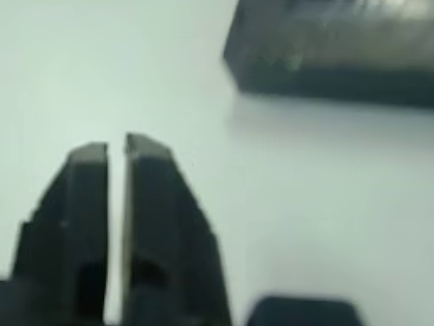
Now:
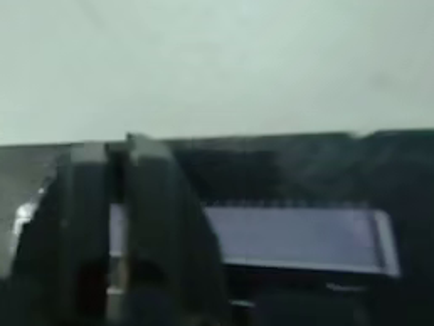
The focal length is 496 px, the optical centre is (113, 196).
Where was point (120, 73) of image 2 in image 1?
out of view
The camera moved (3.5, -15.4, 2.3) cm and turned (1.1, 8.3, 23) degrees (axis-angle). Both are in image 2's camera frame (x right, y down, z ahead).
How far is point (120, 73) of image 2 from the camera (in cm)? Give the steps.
Same point in image 1: out of view, so can't triangulate
Depth by eye: about 15.3 cm
